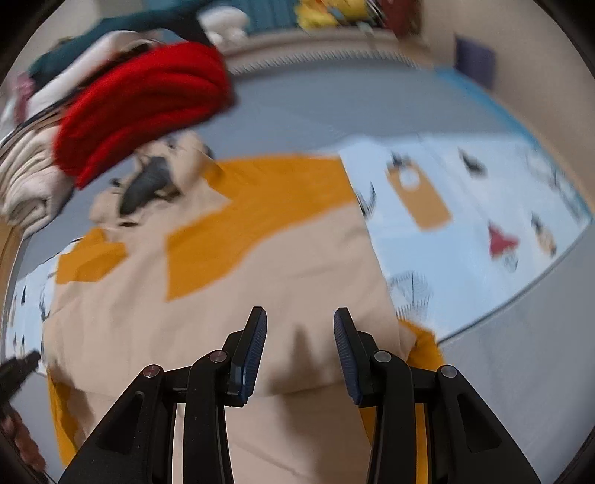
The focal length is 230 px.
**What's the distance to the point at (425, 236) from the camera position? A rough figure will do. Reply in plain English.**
Approximately 243 millimeters.

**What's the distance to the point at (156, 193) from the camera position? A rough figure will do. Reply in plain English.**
Approximately 310 millimeters.

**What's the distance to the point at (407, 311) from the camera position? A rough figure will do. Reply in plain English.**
Approximately 206 millimeters.

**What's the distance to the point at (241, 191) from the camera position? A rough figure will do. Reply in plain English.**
Approximately 299 millimeters.

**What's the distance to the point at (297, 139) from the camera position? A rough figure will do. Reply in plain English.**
Approximately 372 millimeters.

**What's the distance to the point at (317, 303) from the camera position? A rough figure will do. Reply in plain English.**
Approximately 194 millimeters.

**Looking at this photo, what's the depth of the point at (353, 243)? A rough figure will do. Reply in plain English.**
Looks like 215 millimeters.

